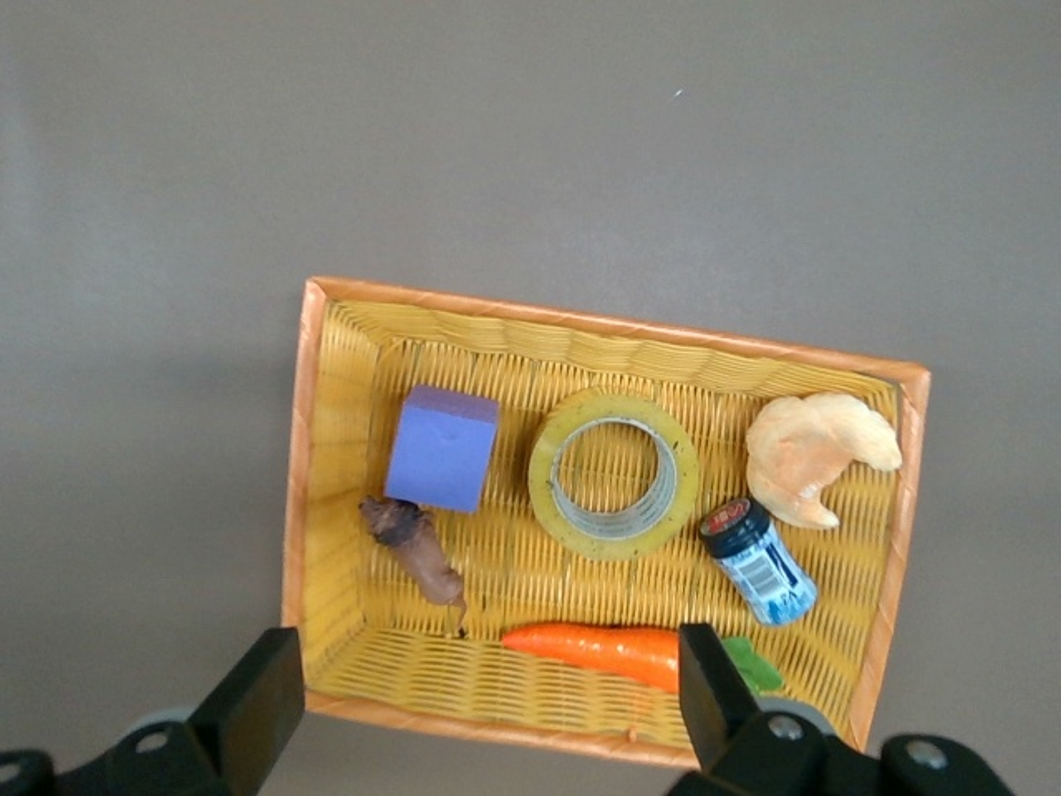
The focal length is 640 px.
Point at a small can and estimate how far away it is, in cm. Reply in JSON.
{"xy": [738, 531], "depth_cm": 42.8}
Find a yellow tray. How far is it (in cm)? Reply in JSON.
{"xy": [382, 659], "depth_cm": 45.5}
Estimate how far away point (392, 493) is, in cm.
40.3
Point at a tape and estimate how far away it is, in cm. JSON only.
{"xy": [632, 531], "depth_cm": 42.8}
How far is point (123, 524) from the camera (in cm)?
47.5
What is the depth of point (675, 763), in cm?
42.7
